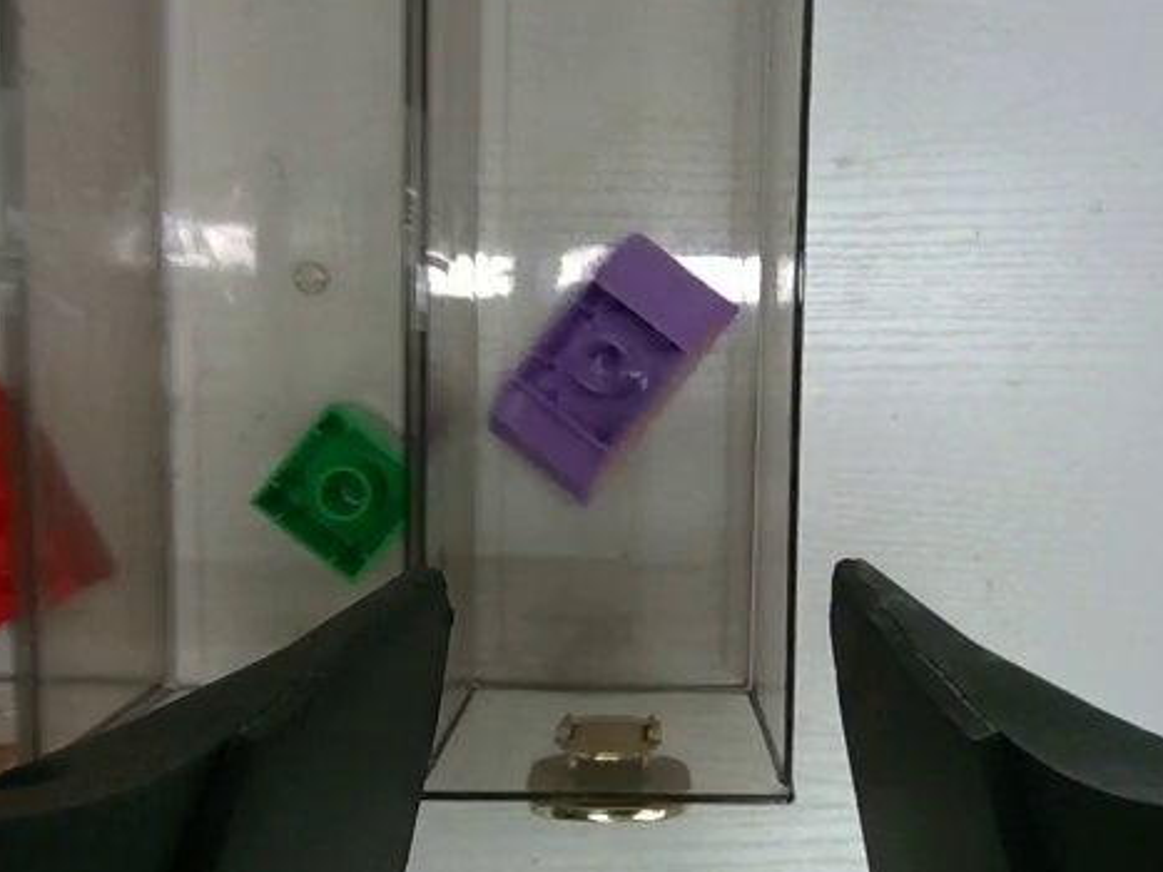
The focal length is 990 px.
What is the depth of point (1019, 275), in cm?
25.8
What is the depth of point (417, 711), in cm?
13.1
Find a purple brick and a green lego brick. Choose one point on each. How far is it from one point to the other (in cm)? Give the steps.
Purple brick: at (636, 327), depth ≈ 23.7 cm
Green lego brick: at (337, 494), depth ≈ 23.8 cm
Difference across the image ≈ 8.3 cm
Depth difference = 23.8 - 23.7 = 0.1 cm
Total distance = √(difference across the image² + depth difference²) = √(8.3² + 0.1²) = 8.3 cm
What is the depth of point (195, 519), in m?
0.257
